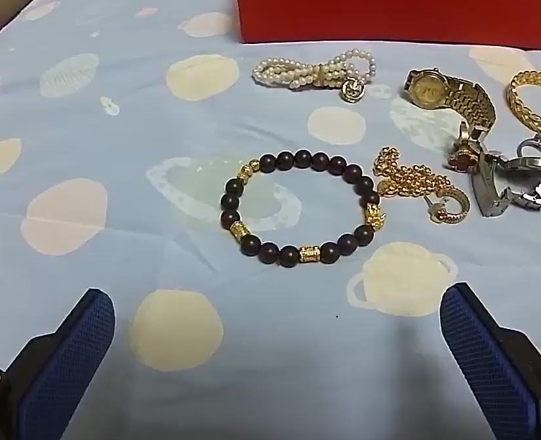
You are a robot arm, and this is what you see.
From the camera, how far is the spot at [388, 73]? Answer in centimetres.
22.4 cm
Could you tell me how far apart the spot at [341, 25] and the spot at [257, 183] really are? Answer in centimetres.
13.0 cm
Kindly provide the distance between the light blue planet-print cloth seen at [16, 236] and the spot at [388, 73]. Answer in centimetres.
22.4 cm
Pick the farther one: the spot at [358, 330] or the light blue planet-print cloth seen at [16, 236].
the light blue planet-print cloth seen at [16, 236]
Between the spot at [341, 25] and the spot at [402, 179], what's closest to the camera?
the spot at [402, 179]
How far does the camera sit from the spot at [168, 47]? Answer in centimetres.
25.5 cm
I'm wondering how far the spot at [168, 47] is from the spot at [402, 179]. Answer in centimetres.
18.1 cm
